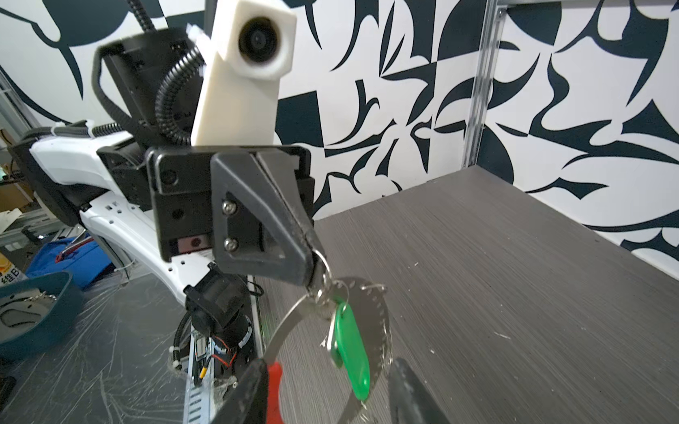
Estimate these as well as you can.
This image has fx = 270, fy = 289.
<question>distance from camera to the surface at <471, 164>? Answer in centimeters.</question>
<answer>Estimated at 90.5 cm.</answer>
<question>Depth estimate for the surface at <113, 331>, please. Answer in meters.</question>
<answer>Maybe 0.526 m.</answer>
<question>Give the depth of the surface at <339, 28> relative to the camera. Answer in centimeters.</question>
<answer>Its depth is about 59.8 cm.</answer>
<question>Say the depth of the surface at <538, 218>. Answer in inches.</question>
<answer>I'd say 25.7 in.</answer>
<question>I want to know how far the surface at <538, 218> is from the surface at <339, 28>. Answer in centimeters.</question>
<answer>That's roughly 60.7 cm.</answer>
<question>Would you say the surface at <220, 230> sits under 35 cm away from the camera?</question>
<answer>yes</answer>
